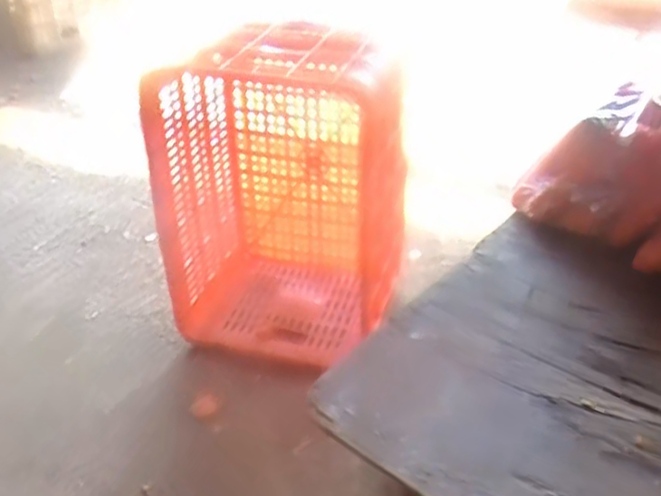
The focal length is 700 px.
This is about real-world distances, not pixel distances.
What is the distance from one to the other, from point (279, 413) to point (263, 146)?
1.483 feet

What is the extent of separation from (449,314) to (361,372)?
15.5 cm

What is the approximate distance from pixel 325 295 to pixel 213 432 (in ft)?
1.17

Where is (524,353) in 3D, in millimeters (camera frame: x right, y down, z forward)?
(233, 127, 834)

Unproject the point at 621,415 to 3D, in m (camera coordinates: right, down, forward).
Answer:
(0.319, 0.184, 0.763)

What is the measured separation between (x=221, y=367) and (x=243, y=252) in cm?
22.9

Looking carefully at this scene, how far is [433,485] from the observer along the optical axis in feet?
2.26

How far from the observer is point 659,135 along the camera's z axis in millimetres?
870

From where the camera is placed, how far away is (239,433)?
3.383ft

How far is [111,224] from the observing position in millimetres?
1466

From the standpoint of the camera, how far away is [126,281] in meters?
1.30

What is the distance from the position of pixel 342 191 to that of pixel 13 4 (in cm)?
142.2

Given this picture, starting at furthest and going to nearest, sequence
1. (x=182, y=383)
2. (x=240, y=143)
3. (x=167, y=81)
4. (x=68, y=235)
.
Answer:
(x=68, y=235) → (x=240, y=143) → (x=182, y=383) → (x=167, y=81)

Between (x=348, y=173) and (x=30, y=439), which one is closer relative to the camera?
(x=30, y=439)

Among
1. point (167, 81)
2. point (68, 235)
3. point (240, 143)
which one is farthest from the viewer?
point (68, 235)

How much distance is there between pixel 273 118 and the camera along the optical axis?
3.880 feet

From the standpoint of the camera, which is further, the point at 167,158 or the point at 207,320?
the point at 207,320

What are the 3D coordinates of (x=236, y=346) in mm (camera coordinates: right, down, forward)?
(-157, 164, 1163)

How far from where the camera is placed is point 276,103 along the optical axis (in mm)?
1173

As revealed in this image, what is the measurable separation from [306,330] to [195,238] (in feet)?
0.79

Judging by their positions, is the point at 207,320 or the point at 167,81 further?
the point at 207,320

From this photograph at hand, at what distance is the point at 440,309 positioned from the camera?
89.7cm

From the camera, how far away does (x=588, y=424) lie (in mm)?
755
